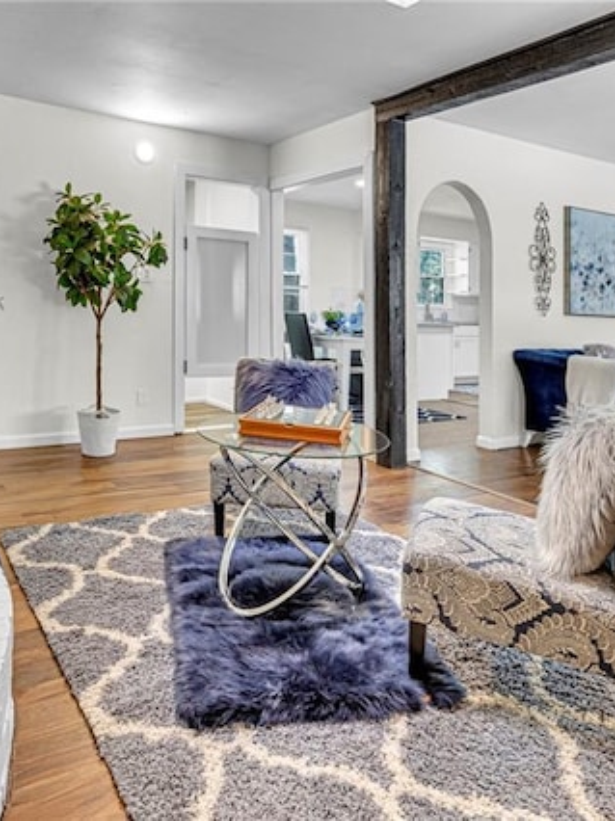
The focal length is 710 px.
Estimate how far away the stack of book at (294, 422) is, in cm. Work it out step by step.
Opposite edges: (238, 416), (351, 426)
True size ≈ 38.9 cm
Size in pixels = √((351 - 238)² + (426 - 416)²) = 113 px
Depth = focal length × true size / size in pixels = 710 × 38.9 / 113 = 244.4 cm
